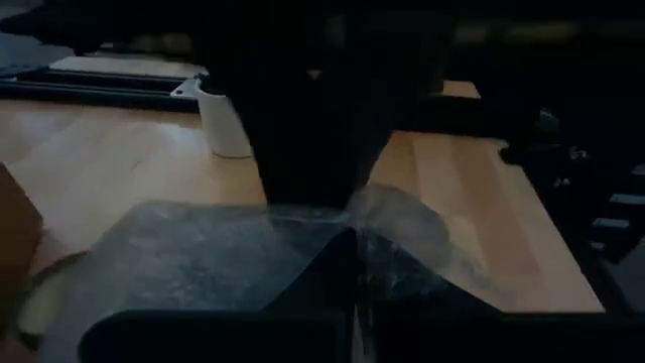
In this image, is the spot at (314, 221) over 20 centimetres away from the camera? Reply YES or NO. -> NO
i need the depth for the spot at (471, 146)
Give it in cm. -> The camera is 39.8 centimetres from the spot at (471, 146).
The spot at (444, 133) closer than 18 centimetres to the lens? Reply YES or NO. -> NO
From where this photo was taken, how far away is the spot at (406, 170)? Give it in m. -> The camera is 0.358 metres from the spot at (406, 170).
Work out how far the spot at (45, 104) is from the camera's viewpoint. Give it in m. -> That's 0.472 metres.
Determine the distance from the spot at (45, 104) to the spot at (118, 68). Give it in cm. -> About 14.5 centimetres apart.
